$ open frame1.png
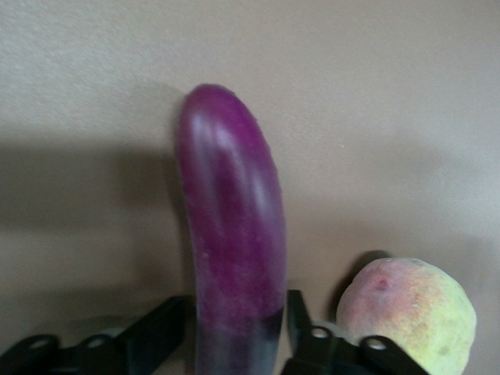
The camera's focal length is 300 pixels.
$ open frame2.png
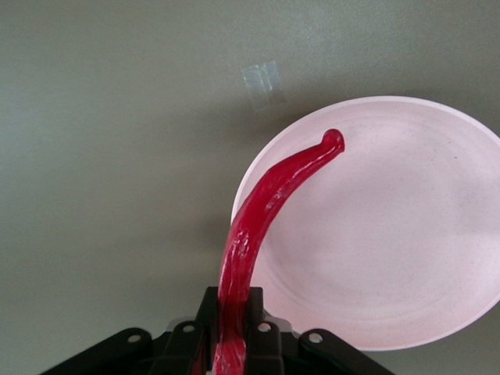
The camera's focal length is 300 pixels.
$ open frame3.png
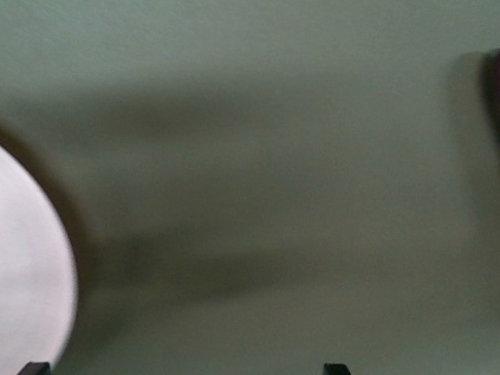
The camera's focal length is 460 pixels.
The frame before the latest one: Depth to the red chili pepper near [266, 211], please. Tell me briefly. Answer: Approximately 0.141 m.
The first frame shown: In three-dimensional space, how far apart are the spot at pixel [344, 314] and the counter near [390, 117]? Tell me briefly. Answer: Around 0.125 m, point to point.
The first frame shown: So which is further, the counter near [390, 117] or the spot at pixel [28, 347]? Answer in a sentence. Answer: The counter near [390, 117] is more distant.
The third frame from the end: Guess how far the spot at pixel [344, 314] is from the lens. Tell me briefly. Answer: Looks like 0.178 m.
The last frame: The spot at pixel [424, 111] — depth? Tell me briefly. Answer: Estimated at 0.285 m.
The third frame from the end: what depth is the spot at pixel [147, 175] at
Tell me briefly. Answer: About 0.125 m from the camera.
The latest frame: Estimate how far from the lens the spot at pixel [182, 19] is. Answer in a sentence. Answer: It's 0.238 m away.
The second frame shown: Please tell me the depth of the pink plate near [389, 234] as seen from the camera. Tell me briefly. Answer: 0.228 m or so.
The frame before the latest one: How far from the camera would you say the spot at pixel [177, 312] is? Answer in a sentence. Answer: Its depth is about 0.297 m.
